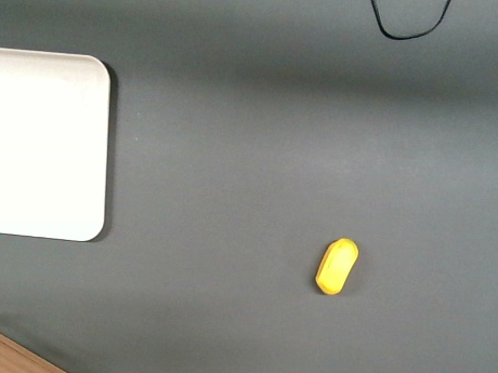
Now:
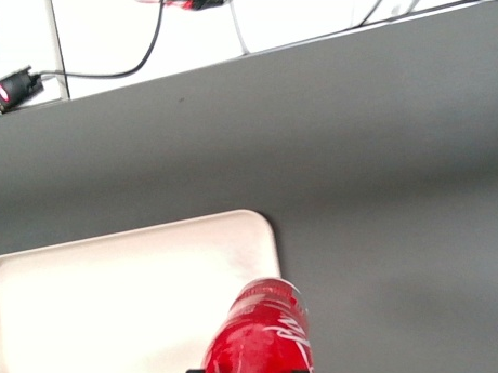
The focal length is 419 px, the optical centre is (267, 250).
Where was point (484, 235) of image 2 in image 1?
[269, 127]
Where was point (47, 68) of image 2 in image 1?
out of view
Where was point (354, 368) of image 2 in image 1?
[150, 203]
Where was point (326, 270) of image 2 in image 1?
[146, 123]
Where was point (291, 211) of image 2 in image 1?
[131, 69]
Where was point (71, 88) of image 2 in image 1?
out of view
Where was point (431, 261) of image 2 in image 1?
[226, 136]
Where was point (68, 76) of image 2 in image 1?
out of view
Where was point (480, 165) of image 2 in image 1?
[280, 73]
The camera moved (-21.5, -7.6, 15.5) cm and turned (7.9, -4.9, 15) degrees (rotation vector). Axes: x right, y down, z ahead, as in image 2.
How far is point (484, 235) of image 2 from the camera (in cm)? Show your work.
Match in image 1: (269, 127)
Lens distortion: small
Without the rotation = (269, 127) rotated by (-7.9, 4.9, -15) degrees = (280, 186)
Parallax in x = 280 − 484 = -204 px
Pixels from centre = 280 − 267 = 13 px
Depth = (focal length × move right − pixels from centre × move ahead) / parallax = (419 × (-21.5) − 13 × 15.5) / (-204) = (-9008.5 − 201.5) / (-204) = -9210 / (-204) = 45.1 cm
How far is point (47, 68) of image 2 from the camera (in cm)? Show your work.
Match in image 1: out of view, so can't triangulate
Depth by eye ≈ 49.6 cm
